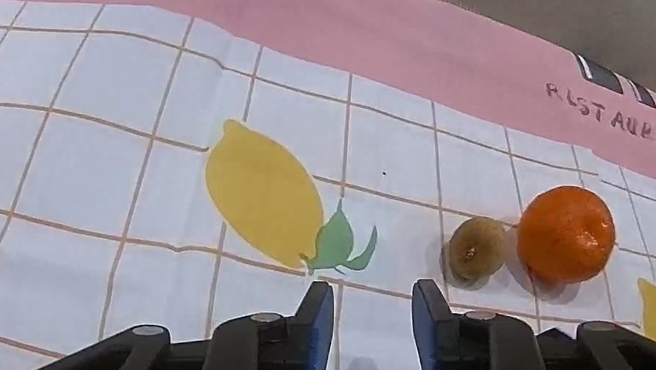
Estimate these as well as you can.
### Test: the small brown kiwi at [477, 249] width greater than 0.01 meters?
yes

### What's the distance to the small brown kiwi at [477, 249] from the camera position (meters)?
Depth: 0.226 meters.

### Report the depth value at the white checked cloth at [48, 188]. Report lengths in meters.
Its depth is about 0.185 meters.

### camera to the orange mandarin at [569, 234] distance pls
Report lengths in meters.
Approximately 0.232 meters.

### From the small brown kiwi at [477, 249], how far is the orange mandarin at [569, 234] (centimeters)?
Looks like 4.4 centimeters.

